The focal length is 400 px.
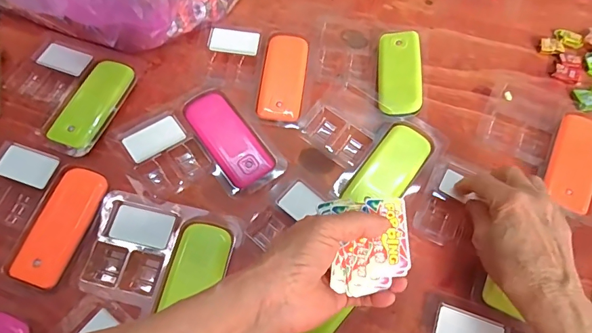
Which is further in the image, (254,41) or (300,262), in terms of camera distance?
(254,41)

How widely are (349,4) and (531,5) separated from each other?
0.230m

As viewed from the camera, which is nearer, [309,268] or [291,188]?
[309,268]

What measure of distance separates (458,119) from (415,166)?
0.296 feet

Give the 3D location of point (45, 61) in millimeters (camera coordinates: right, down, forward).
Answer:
(-266, -112, 430)

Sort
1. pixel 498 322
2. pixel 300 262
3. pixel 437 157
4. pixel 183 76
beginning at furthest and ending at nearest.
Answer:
pixel 183 76 > pixel 437 157 > pixel 498 322 > pixel 300 262

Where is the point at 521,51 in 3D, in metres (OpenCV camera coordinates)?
(0.265, -0.136, 0.475)

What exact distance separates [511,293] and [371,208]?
0.112 m

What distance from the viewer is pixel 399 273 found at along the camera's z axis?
0.959 ft

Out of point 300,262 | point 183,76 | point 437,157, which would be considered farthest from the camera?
point 183,76

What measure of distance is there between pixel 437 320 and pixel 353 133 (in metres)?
0.189

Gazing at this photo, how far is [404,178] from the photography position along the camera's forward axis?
0.384m

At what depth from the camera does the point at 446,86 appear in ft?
1.480

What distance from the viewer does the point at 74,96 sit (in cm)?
40.2

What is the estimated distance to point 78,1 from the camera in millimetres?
372

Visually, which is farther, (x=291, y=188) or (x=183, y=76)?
(x=183, y=76)

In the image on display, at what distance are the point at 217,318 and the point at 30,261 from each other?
0.201 metres

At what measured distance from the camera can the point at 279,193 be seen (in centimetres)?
37.2

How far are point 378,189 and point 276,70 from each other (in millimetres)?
168

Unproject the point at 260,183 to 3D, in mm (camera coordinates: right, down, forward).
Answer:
(-33, 16, 378)

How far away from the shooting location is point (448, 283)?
13.80 inches

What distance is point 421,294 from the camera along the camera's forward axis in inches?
13.81

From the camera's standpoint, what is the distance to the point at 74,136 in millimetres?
388
